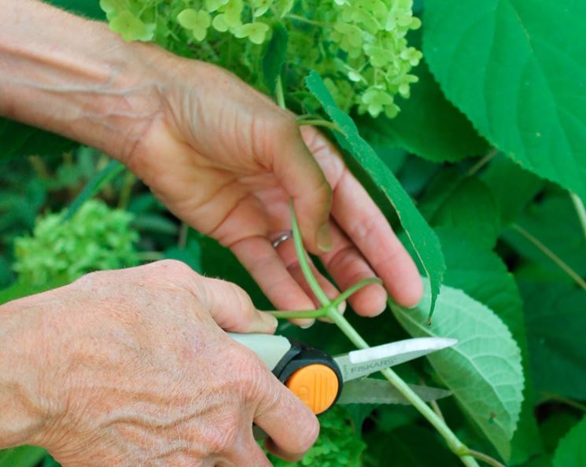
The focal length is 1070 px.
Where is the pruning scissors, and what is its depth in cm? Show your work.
Position in the image: (340, 369)
Opposite edges: (229, 335), (449, 391)
Span in pixels = √((449 - 229)² + (391 - 335)²) = 227 px
Actual span ≈ 12.0 cm
Depth = focal length × actual span / span in pixels = 1070 × 12.0 / 227 = 56.6 cm
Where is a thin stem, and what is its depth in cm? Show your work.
Position in the image: (363, 344)
Opposite edges: (290, 205), (469, 465)
Span in pixels = √((469 - 290)² + (465 - 205)²) = 316 px
Actual span ≈ 17.2 cm
Depth = focal length × actual span / span in pixels = 1070 × 17.2 / 316 = 58.2 cm
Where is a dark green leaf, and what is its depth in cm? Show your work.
Position in the image: (387, 187)
Opposite edges: (311, 74), (439, 291)
Span in pixels = √((439 - 311)² + (291 - 74)²) = 252 px
Actual span ≈ 12.1 cm
Depth = focal length × actual span / span in pixels = 1070 × 12.1 / 252 = 51.4 cm
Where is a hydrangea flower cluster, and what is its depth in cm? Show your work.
Position in the image: (76, 245)
Opposite edges: (15, 262), (133, 229)
Span in pixels = √((133 - 15)² + (262 - 229)²) = 123 px
Actual span ≈ 10.8 cm
Depth = focal length × actual span / span in pixels = 1070 × 10.8 / 123 = 94.0 cm
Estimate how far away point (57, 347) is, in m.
0.472
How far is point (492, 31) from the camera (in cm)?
62.4
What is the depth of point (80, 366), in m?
0.474
